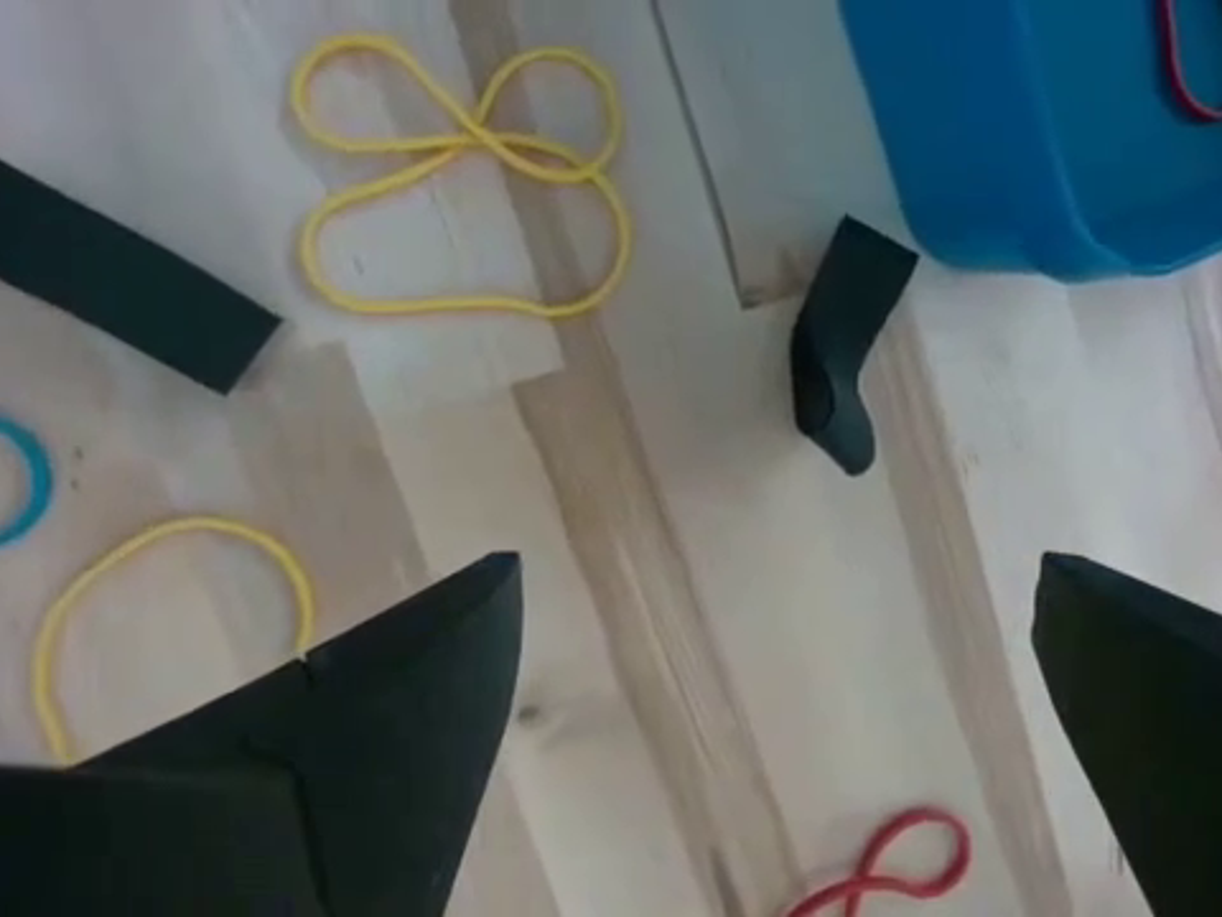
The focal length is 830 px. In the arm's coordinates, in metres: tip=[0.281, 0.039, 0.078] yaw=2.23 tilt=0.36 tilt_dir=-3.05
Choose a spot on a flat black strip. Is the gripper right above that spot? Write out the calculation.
Flat black strip: pixel (98, 268)
Spot straight below the gripper: (686, 513)
Offset right in the image ≈ -0.116 m
Offset up in the image ≈ 0.052 m
Image right, in the arm's axes = (cos(yaw), sin(yaw)) = (cos(2.23), sin(2.23)) = (-0.612, 0.790)
Image up, in the arm's axes = (-sin(yaw), cos(yaw)) = (-0.790, -0.612)
Move = offset right * image right + offset up * image up = -0.116 * (-0.612, 0.790) + 0.052 * (-0.790, -0.612) = (0.030, -0.123) m
Goal = tip + move = (0.281, 0.039) + (0.030, -0.123) = (0.311, -0.084) m
Distance to move = sqrt(0.030^2 + (-0.123)^2) = 0.127 m
Lined up (within 0.02 m)? 0.127 >= 0.02, so no
